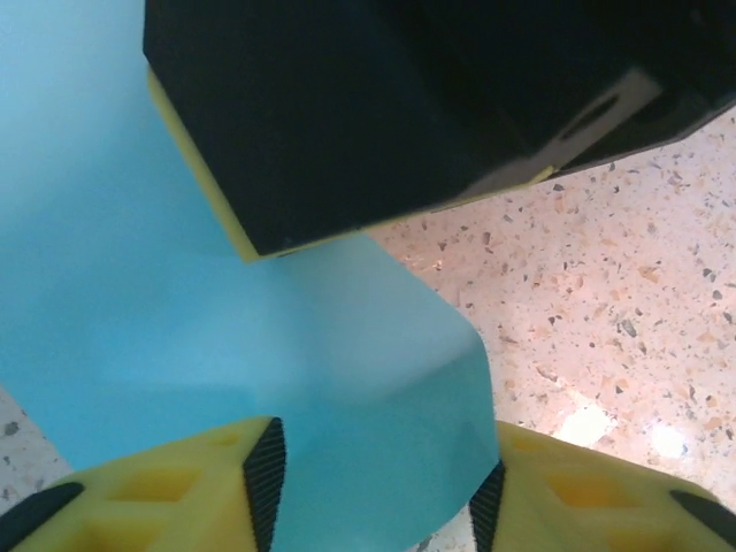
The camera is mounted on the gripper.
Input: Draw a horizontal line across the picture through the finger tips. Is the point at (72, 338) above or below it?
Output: Above
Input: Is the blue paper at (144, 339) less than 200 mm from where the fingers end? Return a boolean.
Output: True
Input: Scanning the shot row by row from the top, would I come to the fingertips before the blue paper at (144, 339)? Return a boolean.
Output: False
